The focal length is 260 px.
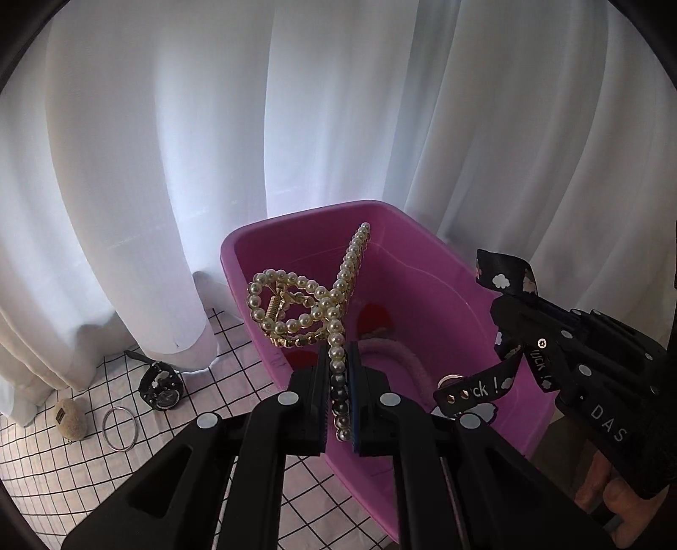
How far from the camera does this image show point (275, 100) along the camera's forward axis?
0.233 meters

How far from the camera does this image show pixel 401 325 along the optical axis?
42.0 centimetres

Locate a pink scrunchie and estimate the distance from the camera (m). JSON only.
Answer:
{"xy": [397, 355], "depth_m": 0.387}

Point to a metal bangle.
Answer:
(121, 428)

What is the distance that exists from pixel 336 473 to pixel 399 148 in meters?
0.436

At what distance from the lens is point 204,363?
1.075 feet

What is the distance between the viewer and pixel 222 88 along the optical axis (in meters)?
0.176

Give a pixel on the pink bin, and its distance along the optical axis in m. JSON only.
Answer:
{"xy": [424, 261], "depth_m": 0.347}

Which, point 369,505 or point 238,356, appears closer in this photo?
point 369,505

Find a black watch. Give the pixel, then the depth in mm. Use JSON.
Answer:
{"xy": [161, 386], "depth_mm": 256}

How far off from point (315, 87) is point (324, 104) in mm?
27

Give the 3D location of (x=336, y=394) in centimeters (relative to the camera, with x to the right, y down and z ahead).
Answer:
(-0.1, 4.4, 9.8)

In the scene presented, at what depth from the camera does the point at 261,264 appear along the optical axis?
0.311 m

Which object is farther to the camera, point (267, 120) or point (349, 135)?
point (349, 135)

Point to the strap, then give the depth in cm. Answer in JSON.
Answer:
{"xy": [486, 388], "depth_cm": 12.4}

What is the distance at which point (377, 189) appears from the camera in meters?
0.382

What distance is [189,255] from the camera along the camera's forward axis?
12.58 inches

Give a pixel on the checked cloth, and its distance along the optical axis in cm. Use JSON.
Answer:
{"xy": [237, 381], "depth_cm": 33.7}

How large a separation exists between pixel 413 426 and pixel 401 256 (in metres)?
0.330

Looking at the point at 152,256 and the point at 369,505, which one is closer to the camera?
the point at 369,505

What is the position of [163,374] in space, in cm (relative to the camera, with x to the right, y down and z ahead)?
(-23.9, 12.4, 28.1)

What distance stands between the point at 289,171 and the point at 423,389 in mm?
362

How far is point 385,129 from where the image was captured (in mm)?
303
